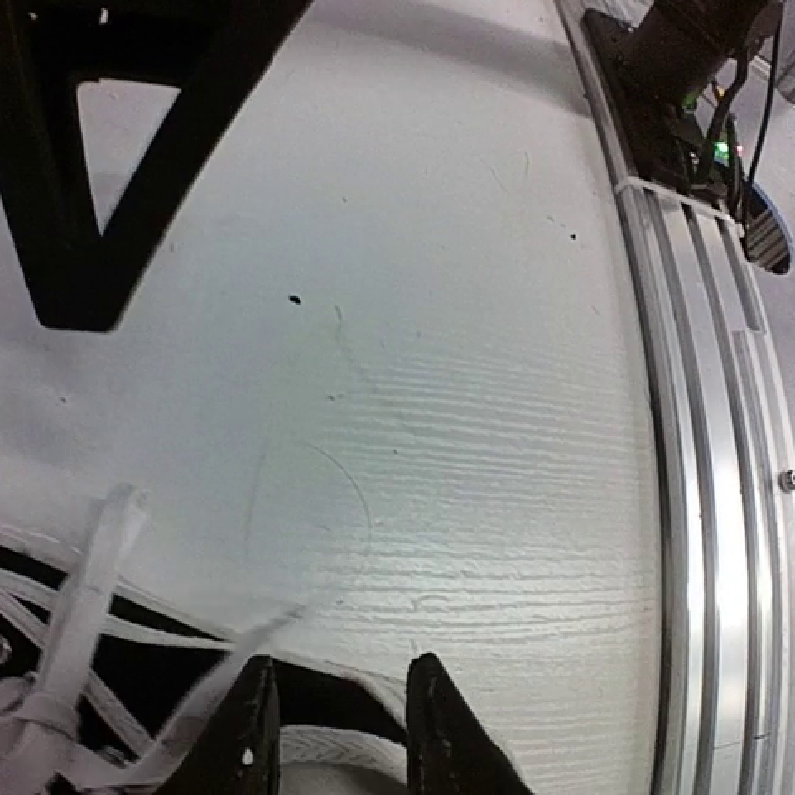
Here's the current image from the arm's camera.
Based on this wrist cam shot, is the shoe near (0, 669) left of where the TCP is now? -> Yes
